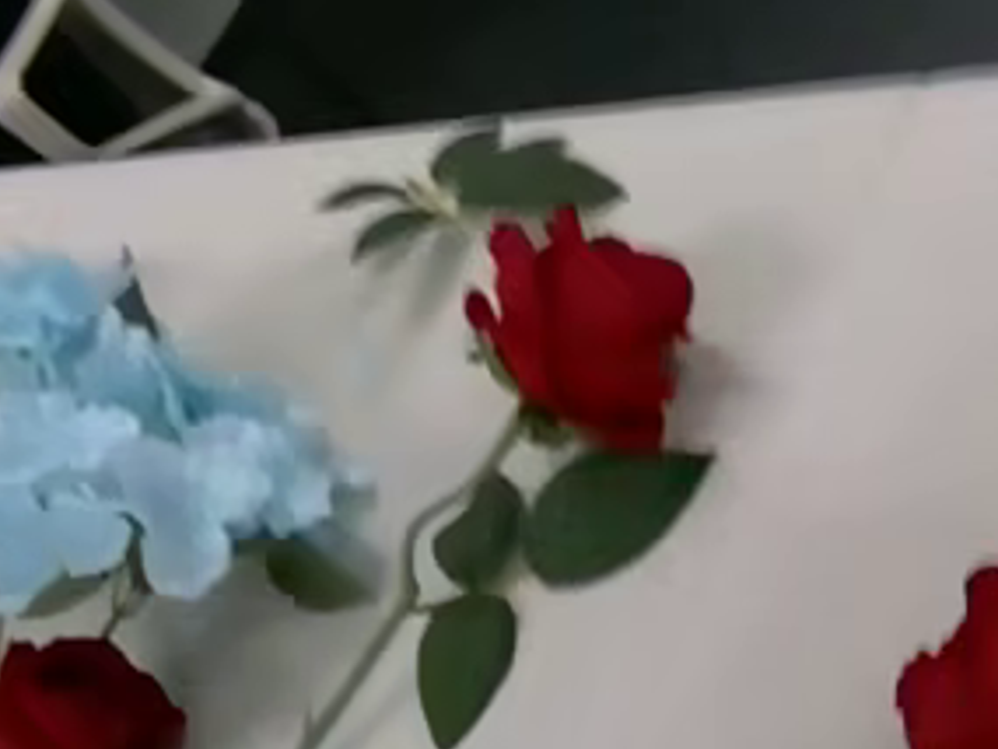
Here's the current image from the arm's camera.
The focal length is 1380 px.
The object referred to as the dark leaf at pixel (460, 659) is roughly 6 cm long.
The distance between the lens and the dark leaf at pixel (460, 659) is 49 cm.
